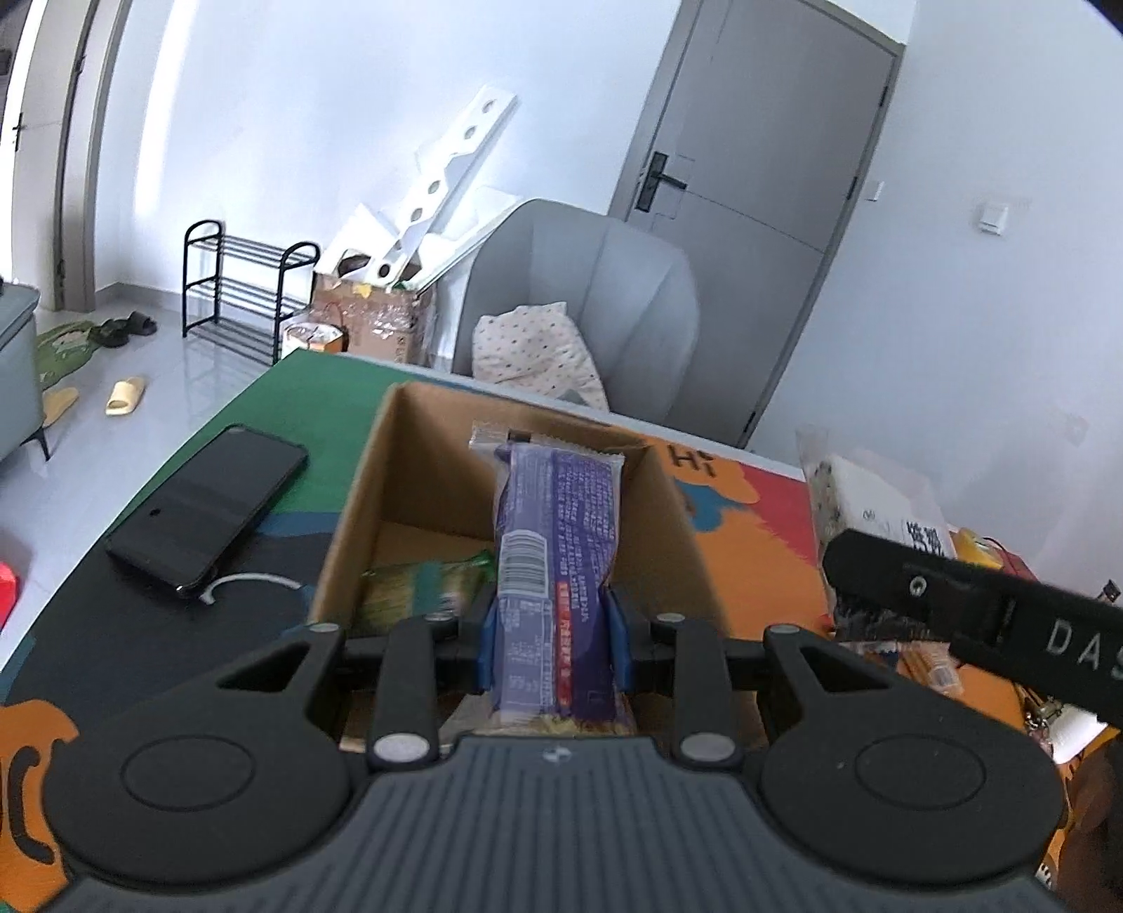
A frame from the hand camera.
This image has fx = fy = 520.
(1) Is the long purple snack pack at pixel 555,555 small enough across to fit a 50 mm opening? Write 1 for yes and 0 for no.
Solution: 1
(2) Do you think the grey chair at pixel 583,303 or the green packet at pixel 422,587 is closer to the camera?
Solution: The green packet.
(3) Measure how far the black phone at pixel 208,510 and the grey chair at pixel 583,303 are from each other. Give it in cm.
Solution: Around 89.8 cm, point to point.
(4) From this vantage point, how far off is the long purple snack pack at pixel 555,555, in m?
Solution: Roughly 0.144 m from the viewpoint.
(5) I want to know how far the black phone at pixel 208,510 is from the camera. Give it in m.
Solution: I'd say 0.268 m.
